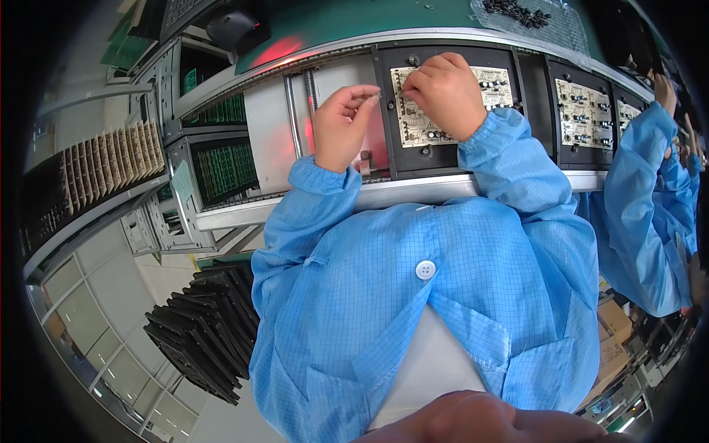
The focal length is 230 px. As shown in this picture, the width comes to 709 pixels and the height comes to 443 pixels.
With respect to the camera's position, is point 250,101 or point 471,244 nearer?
point 471,244

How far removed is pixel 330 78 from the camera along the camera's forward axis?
0.412 meters

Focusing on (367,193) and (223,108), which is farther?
(223,108)

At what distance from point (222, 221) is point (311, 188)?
0.288 metres

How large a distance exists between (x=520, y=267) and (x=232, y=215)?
0.510 metres

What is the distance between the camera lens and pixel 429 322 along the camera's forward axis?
0.191 metres

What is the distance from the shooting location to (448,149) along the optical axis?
345mm

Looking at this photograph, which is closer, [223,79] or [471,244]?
[471,244]

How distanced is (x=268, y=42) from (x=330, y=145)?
0.265 metres

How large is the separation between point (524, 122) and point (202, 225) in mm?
663

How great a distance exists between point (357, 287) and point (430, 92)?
0.243 metres

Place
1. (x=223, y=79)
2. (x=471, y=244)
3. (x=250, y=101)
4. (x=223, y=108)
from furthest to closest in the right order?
(x=223, y=108) → (x=250, y=101) → (x=223, y=79) → (x=471, y=244)

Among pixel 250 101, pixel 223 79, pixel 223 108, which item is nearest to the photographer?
pixel 223 79

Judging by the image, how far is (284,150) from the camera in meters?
0.468

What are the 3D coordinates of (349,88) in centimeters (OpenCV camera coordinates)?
(-2.4, -17.8, 26.4)

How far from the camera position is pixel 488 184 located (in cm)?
30.7

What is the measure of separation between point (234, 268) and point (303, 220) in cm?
39.4

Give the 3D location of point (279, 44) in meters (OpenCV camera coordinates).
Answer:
(-0.157, -0.318, 0.288)

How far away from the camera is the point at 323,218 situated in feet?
1.136

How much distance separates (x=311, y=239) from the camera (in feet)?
1.164

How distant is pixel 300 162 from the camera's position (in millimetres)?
324

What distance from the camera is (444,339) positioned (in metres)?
0.177

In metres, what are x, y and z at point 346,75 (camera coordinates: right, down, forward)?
(-0.046, -0.314, 0.407)
